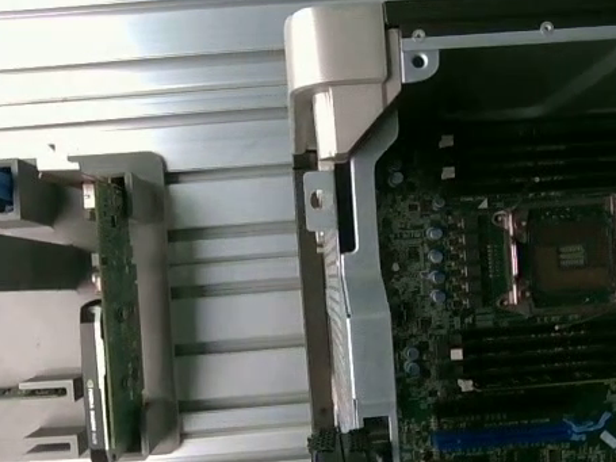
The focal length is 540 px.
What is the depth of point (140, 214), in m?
0.336
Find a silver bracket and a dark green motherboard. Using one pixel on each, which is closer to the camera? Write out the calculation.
Silver bracket: pixel (318, 184), depth: about 21.7 cm
Dark green motherboard: pixel (559, 254), depth: about 35.3 cm
Depths: 21.7 < 35.3
Closer to the camera: silver bracket
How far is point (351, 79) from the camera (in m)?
0.201
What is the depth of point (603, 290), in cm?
35.4
